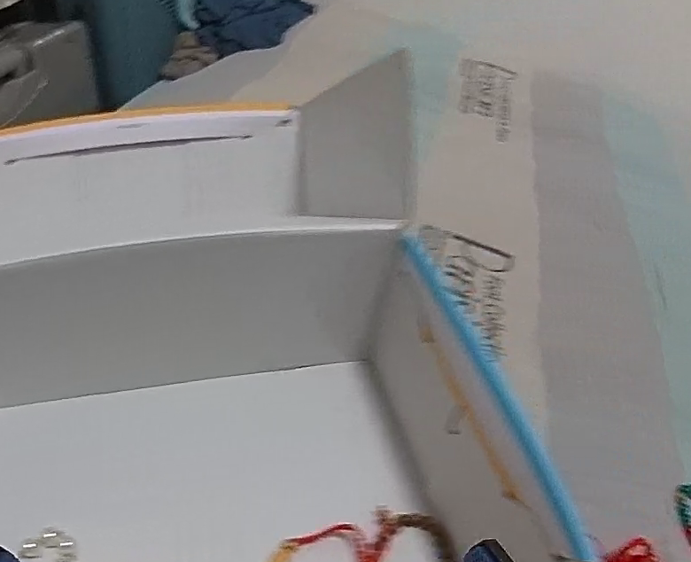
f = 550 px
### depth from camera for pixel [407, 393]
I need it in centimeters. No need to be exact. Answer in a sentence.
In this image, the depth of pixel [407, 393] is roughly 36 cm.

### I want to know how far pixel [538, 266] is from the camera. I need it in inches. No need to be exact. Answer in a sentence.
From the lens, pixel [538, 266] is about 22 in away.

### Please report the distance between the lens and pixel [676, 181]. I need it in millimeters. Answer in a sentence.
Pixel [676, 181] has a depth from the camera of 842 mm.

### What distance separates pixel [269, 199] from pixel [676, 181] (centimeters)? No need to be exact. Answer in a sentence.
Pixel [269, 199] and pixel [676, 181] sit about 74 cm from each other.

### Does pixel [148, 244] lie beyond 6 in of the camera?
yes

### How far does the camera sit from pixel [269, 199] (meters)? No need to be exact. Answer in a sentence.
Pixel [269, 199] appears at a camera distance of 0.55 m.

